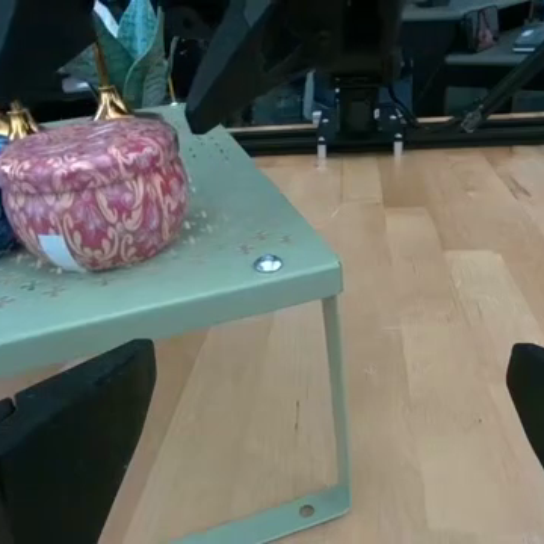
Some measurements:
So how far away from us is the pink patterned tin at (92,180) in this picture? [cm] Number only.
14.7
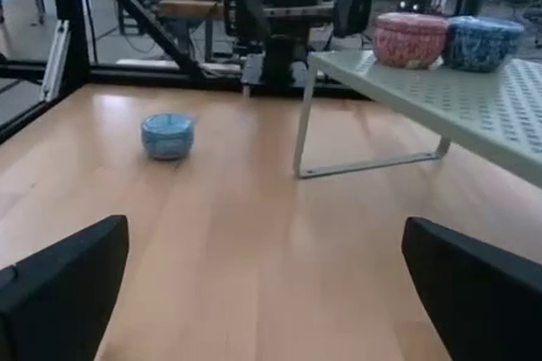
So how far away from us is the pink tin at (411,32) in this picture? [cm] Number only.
34.4
